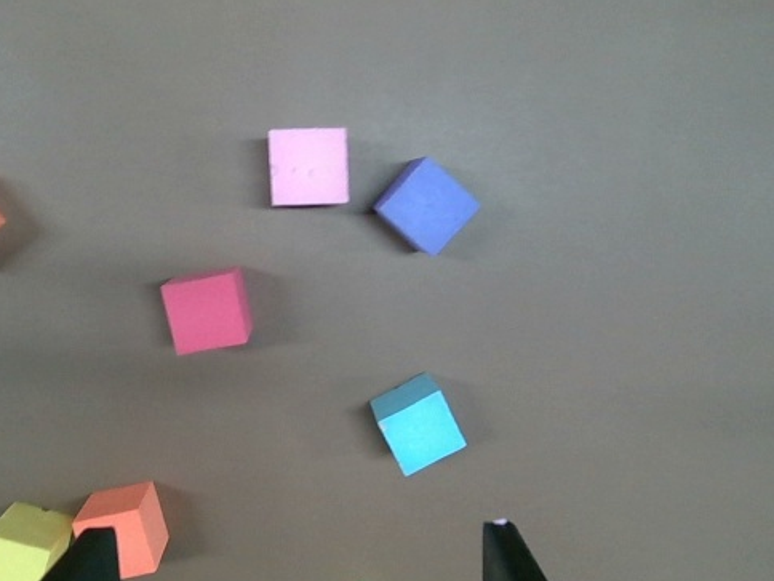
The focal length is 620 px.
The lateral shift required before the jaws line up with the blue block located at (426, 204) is 8 cm right.
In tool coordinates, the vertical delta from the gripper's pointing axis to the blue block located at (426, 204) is 10 cm up.
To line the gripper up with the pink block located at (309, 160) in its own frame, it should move 1 cm left and 14 cm up.
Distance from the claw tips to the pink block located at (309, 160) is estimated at 38 cm.
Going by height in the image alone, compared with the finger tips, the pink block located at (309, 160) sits higher.
